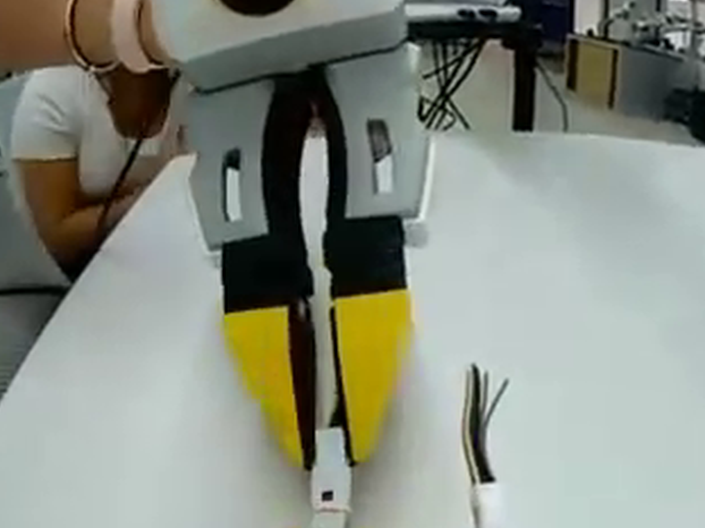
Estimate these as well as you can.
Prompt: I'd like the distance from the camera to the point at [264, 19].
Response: 0.108 m

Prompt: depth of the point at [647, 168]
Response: 0.457 m

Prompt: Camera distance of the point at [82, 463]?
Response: 0.166 m

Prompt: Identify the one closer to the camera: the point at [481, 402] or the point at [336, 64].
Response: the point at [336, 64]

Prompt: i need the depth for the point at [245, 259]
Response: 0.145 m

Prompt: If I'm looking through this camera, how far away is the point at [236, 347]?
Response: 0.142 m

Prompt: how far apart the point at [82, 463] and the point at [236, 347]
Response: 0.100 m

